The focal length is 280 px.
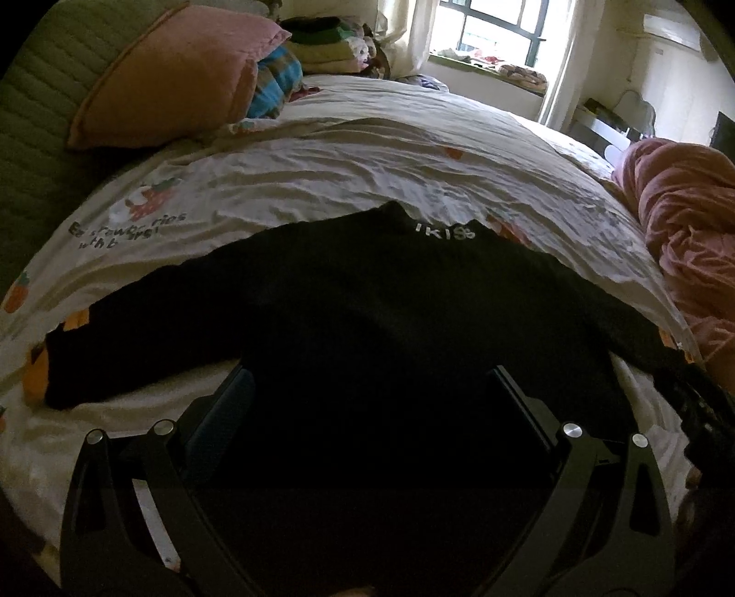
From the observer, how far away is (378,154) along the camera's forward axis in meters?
0.498

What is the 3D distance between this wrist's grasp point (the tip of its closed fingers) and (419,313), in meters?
0.142

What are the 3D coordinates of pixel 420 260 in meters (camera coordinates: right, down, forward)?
(0.060, -0.037, 0.315)

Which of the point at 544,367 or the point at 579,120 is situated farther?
the point at 579,120

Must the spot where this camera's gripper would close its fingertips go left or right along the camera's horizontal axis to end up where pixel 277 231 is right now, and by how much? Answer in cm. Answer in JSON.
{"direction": "left", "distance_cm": 10.6}

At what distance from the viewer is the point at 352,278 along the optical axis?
0.926 ft

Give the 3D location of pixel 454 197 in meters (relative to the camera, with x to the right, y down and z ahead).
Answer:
(0.147, -0.160, 0.444)

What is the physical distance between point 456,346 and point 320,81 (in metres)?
1.381

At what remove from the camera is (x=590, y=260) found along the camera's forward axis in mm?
385

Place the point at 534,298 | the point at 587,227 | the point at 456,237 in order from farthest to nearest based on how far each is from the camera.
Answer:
the point at 587,227
the point at 456,237
the point at 534,298

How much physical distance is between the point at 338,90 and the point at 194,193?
2.952 feet

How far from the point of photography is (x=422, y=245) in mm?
332

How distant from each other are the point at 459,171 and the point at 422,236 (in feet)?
0.842

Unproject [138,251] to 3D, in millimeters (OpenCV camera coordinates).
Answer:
(-296, -53, 274)

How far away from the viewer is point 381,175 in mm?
449

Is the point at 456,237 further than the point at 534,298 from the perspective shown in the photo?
Yes

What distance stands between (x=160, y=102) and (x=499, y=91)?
2867 millimetres

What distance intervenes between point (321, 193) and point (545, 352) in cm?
35.6

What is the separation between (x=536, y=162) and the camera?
0.680m

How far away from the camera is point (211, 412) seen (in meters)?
0.076

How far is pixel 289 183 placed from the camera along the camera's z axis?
1.308ft

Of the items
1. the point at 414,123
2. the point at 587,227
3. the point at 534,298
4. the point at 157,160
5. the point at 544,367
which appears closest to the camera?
the point at 544,367

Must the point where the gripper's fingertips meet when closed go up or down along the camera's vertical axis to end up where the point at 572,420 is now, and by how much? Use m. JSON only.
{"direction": "down", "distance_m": 0.088}

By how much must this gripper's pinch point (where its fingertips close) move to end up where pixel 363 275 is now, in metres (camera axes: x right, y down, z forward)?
(-0.004, -0.052, 0.157)

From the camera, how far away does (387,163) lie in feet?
1.580

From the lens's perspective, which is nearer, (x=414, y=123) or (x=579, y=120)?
(x=414, y=123)

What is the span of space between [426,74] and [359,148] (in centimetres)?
236.4
